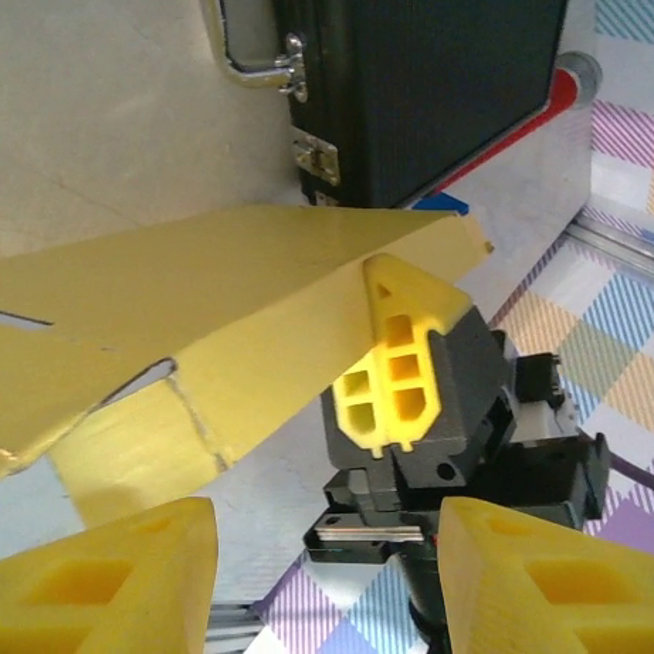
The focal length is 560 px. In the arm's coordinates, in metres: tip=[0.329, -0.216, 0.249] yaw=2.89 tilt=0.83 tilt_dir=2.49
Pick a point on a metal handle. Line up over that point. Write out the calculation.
Metal handle: at (285, 73)
Spot straight below the gripper: (164, 374)
Offset right in the picture ≈ 0.164 m
Offset up in the picture ≈ -0.012 m (measured parallel to the ground, though from here the point appears above the landing spot)
Picture right, in the arm's axes = (cos(yaw), sin(yaw)) = (cos(2.89), sin(2.89)) = (-0.969, 0.249)
Picture up, in the arm's axes = (-sin(yaw), cos(yaw)) = (-0.249, -0.969)
Move = offset right * picture right + offset up * picture up = 0.164 * (-0.969, 0.249) + (-0.012) * (-0.249, -0.969) = (-0.156, 0.052) m
New position = tip + move = (0.329, -0.216) + (-0.156, 0.052) = (0.173, -0.164) m
Length of the move = sqrt((-0.156)^2 + 0.052^2) = 0.164 m
Already lined up (within 0.02 m)? 0.164 >= 0.02, so no
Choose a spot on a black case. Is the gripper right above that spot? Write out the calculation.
Black case: at (427, 64)
Spot straight below the gripper: (164, 374)
Offset right in the picture ≈ 0.232 m
Offset up in the picture ≈ -0.015 m (measured parallel to the ground, though from here the point appears above the landing spot)
Picture right, in the arm's axes = (cos(yaw), sin(yaw)) = (cos(2.89), sin(2.89)) = (-0.969, 0.249)
Picture up, in the arm's axes = (-sin(yaw), cos(yaw)) = (-0.249, -0.969)
Move = offset right * picture right + offset up * picture up = 0.232 * (-0.969, 0.249) + (-0.015) * (-0.249, -0.969) = (-0.221, 0.072) m
New position = tip + move = (0.329, -0.216) + (-0.221, 0.072) = (0.108, -0.144) m
Length of the move = sqrt((-0.221)^2 + 0.072^2) = 0.232 m
Lined up (within 0.02 m)? 0.232 >= 0.02, so no
